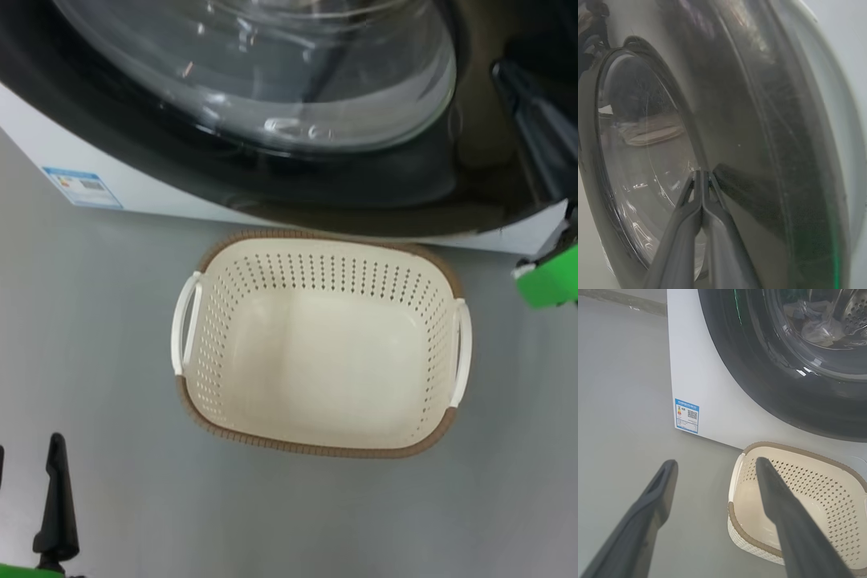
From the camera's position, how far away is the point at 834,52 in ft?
0.415

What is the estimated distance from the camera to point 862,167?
0.133 metres

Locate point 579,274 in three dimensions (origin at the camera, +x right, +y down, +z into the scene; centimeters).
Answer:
(-43.2, 39.6, 52.5)

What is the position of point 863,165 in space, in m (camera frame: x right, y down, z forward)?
(0.087, 0.013, 0.132)

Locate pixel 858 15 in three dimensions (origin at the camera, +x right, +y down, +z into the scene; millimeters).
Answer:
(76, -73, 116)

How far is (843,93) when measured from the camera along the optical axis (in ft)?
0.425

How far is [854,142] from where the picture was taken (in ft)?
0.435

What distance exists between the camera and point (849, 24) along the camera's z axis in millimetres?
119

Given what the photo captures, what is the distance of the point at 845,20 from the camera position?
4.72 inches

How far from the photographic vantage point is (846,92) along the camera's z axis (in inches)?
5.06

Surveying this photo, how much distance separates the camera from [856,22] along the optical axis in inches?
4.64

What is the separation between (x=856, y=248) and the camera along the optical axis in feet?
0.467
